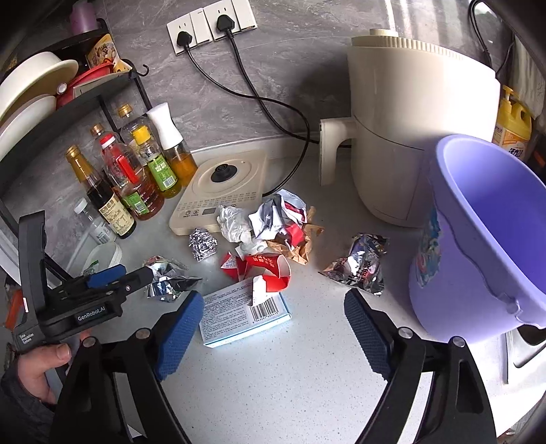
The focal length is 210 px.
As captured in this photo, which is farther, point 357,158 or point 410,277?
point 357,158

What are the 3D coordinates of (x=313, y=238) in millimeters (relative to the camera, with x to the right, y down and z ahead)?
(58, 6, 297)

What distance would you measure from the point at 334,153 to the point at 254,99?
221 mm

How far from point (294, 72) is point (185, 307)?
0.417 meters

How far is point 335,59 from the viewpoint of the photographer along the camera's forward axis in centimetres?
27.6

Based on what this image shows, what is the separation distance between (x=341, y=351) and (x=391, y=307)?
3.09 inches

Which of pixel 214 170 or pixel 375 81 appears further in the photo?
pixel 214 170

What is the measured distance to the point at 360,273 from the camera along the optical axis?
0.219 meters

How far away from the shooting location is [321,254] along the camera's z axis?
278 mm

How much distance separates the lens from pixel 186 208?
0.364 metres

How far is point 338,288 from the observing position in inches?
9.48

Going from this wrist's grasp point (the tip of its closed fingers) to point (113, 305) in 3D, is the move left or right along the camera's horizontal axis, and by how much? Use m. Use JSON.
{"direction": "left", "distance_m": 0.130}

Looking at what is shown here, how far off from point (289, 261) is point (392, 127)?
21.1 centimetres

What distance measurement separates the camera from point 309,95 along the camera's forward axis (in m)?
0.347

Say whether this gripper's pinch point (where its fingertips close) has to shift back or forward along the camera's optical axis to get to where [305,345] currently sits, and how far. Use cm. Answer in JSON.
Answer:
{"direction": "forward", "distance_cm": 7.6}

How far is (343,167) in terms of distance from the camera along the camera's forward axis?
39.0 centimetres

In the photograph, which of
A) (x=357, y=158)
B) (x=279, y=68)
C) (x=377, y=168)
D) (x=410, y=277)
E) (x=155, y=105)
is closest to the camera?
(x=410, y=277)

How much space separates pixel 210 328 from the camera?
0.217 metres

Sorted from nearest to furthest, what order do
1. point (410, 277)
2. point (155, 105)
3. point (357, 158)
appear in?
point (410, 277), point (357, 158), point (155, 105)

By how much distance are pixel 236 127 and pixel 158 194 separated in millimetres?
235

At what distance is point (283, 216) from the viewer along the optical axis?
0.209 metres

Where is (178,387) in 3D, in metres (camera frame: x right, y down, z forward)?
(-0.117, 0.190, 0.190)

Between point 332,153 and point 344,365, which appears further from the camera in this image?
point 332,153

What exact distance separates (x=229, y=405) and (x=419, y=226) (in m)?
0.339

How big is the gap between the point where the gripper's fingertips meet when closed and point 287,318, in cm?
10.8

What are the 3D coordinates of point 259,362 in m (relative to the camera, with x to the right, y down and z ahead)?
(-0.015, 0.142, 0.202)

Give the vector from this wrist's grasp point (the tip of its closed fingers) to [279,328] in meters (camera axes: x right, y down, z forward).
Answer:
(0.007, 0.072, 0.095)
